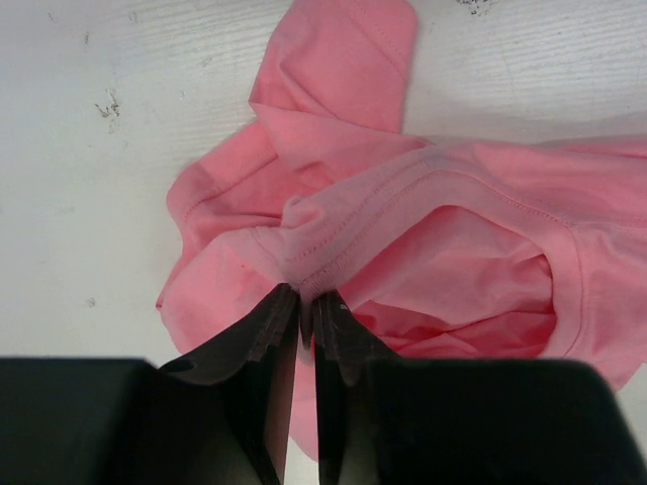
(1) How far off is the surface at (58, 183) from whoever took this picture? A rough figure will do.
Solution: 0.24 metres from the camera.
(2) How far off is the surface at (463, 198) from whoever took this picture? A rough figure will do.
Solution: 0.19 metres from the camera.
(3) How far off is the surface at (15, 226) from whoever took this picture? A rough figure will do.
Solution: 0.26 metres from the camera.
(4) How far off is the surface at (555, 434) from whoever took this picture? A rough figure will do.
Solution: 0.03 metres from the camera.
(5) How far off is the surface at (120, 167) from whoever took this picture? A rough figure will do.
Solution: 0.23 metres from the camera.
